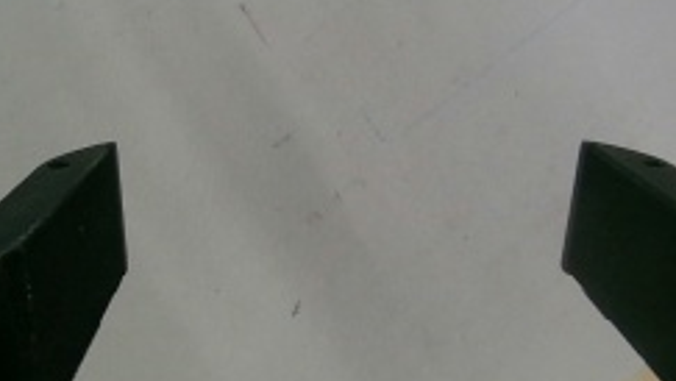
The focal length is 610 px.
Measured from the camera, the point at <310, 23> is 19 centimeters away.
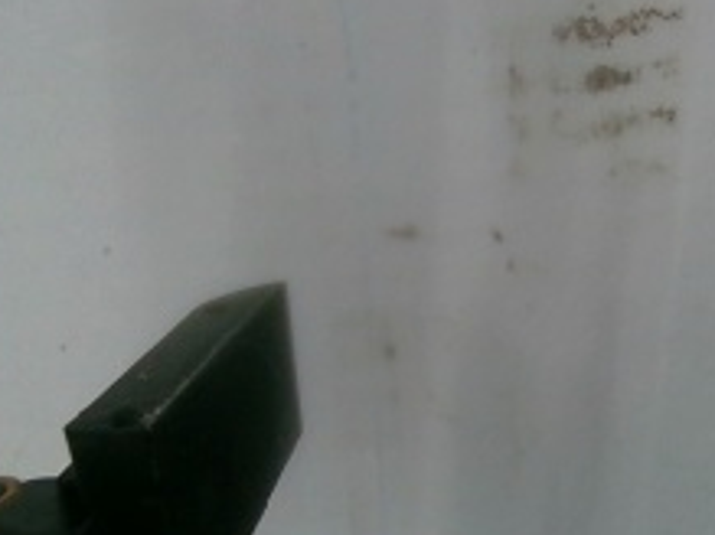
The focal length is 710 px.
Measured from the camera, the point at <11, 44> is 19 centimeters away.
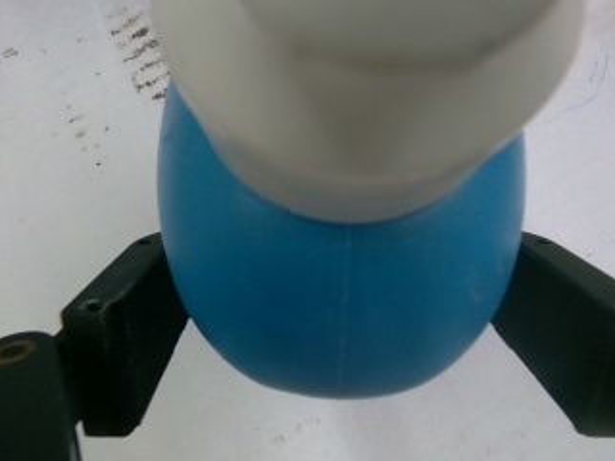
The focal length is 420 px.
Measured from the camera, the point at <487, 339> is 20 centimeters away.
